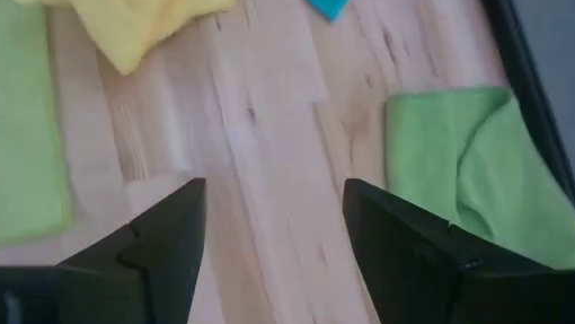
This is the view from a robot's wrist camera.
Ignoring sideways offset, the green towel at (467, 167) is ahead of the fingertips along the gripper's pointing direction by 205 mm.
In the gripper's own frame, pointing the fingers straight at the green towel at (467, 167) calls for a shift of 196 mm to the right and 95 mm down.
